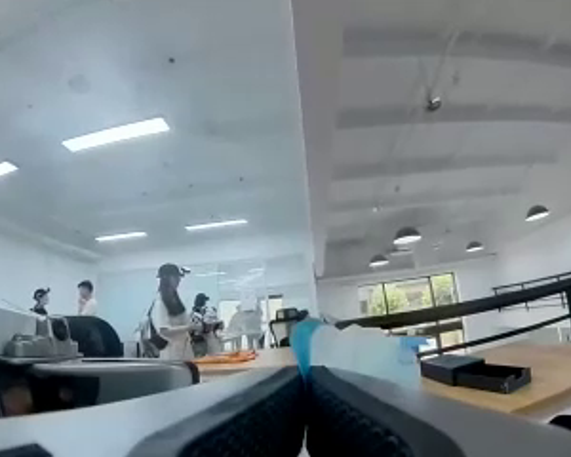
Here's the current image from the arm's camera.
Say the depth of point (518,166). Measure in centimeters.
544.8 centimeters.
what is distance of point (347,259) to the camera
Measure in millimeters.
7870 millimeters.
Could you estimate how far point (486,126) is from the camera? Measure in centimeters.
436.9 centimeters.
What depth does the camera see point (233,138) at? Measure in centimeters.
438.5 centimeters.
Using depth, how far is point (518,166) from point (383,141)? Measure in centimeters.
375.3 centimeters.
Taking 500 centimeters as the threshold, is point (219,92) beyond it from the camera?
No.
